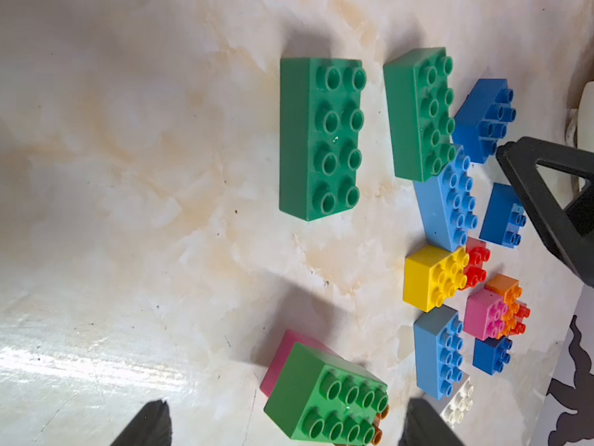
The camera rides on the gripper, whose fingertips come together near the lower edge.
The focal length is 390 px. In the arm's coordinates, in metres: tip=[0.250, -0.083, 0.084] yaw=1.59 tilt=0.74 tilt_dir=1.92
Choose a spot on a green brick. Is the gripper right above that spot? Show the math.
Green brick: at (324, 395)
Where the gripper would land: (156, 308)
Gap right in the picture ≈ 0.053 m
Gap up in the picture ≈ -0.040 m
Picture right, in the arm's axes = (cos(yaw), sin(yaw)) = (cos(1.59), sin(1.59)) = (-0.019, 1.000)
Picture up, in the arm's axes = (-sin(yaw), cos(yaw)) = (-1.000, -0.019)
Move = gap right × picture right + gap up × picture up = 0.053 × (-0.019, 1.000) + (-0.040) × (-1.000, -0.019) = (0.039, 0.054) m
New position = tip + move = (0.250, -0.083) + (0.039, 0.054) = (0.289, -0.029) m
Distance to move = √(0.039² + 0.054²) = 0.067 m
Lined up (within 0.02 m)? 0.067 ≥ 0.02, so no
